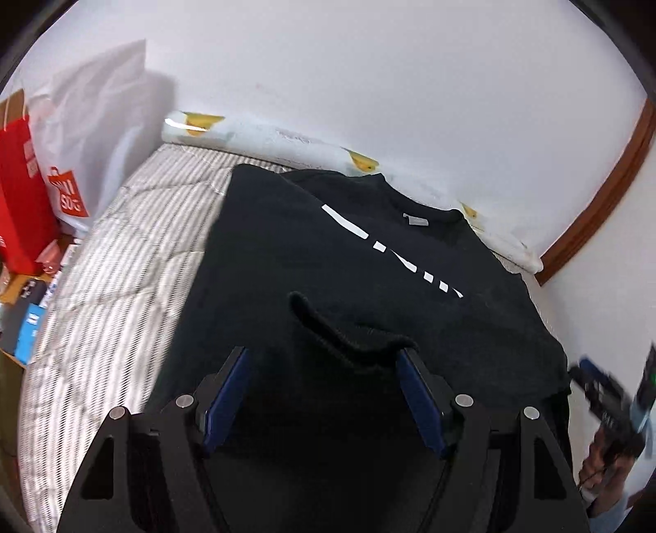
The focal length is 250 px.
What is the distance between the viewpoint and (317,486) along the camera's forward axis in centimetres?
11.1

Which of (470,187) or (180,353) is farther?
(470,187)

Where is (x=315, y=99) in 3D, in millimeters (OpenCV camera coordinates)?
(-13, -261, 289)

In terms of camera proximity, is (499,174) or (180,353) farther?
(499,174)

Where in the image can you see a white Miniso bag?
(90, 135)

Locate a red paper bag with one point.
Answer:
(20, 197)

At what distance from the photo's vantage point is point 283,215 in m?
0.217

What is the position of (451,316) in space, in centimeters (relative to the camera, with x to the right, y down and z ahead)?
(13.0, 3.3, 23.8)

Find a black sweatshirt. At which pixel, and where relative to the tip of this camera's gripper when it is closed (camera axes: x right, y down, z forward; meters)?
[328, 266], offset (0.003, -0.049, 0.078)

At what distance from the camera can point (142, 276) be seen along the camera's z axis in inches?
6.38

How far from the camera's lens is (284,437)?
0.406ft

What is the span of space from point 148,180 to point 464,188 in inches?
19.58

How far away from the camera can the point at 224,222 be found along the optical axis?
19.2 cm

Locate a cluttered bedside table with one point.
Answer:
(28, 303)

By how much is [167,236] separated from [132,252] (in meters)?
0.036

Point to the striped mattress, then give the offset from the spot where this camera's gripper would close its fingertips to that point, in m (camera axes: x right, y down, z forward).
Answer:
(123,266), offset (-0.164, -0.049, 0.027)

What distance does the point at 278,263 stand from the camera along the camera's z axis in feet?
0.615

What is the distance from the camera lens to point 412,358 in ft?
0.336

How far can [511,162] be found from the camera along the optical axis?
1.181 feet

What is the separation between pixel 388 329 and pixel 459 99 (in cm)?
37.8

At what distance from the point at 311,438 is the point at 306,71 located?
40.1cm

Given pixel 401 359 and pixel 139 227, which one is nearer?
pixel 401 359
